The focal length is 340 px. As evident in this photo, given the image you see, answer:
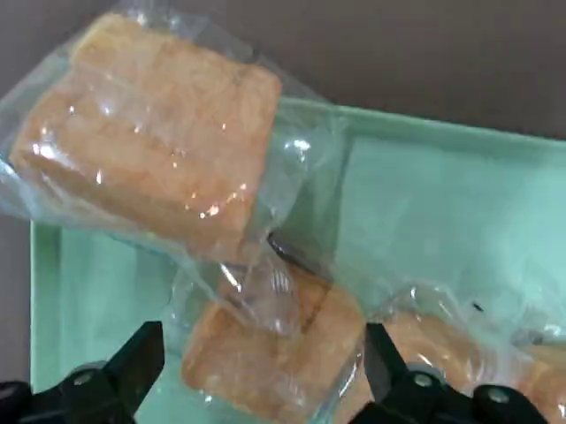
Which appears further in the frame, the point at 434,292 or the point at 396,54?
the point at 434,292

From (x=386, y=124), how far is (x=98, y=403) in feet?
0.548

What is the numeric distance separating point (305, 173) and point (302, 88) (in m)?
0.044

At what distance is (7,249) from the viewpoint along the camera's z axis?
193mm

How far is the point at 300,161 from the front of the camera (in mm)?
183

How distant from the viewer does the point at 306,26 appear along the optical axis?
6.87 inches

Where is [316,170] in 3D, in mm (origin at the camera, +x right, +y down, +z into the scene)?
(17, -25, 188)

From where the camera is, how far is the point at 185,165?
0.133 meters

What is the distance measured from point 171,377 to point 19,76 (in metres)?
0.185

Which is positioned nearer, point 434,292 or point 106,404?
point 106,404

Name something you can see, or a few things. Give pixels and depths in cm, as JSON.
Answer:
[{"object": "bread pack", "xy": [273, 353], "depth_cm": 16.1}]

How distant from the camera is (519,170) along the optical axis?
0.625 ft

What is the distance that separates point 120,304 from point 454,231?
0.649ft

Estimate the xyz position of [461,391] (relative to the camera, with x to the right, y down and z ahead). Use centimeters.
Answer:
(8.5, 8.5, 16.4)

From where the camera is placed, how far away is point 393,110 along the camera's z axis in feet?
0.602

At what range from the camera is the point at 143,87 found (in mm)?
135

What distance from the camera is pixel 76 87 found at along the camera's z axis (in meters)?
0.131

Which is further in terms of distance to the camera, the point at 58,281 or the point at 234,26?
the point at 58,281
